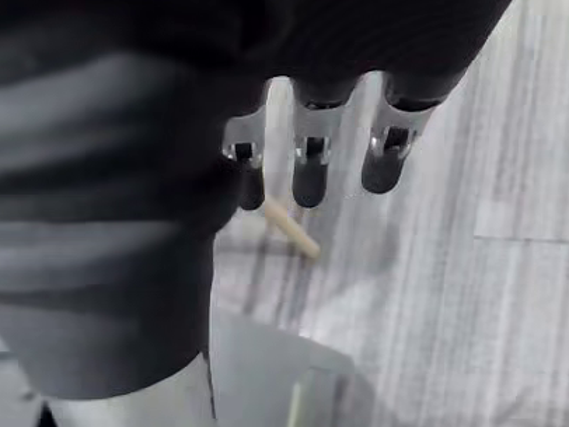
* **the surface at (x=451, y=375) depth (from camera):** 0.51 metres.
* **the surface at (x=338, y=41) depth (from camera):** 0.08 metres.
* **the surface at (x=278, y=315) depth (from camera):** 0.63 metres.
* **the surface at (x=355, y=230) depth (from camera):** 0.64 metres.
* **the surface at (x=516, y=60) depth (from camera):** 0.65 metres.
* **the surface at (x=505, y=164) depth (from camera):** 0.59 metres.
